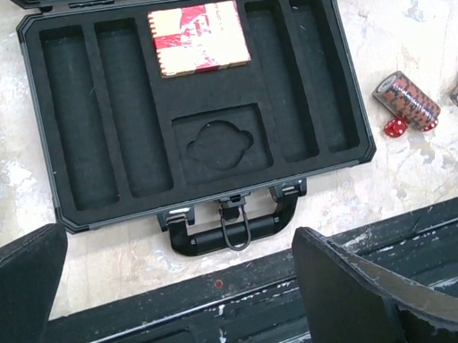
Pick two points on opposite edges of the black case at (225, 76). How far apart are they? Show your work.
Physical size ~ 32.9 cm
Endpoints: (38, 118), (347, 50)
Size in the image = sqrt((347 - 38)**2 + (118 - 50)**2) = 316 px
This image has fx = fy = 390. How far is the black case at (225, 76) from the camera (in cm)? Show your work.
Depth = focal length * physical size / size in the image = 390 * 32.9 / 316 = 40.6 cm
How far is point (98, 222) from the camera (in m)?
0.35
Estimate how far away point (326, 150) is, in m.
0.40
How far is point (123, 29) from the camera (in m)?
0.40
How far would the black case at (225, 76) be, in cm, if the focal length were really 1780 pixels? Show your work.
Depth = focal length * physical size / size in the image = 1780 * 32.9 / 316 = 185.3 cm
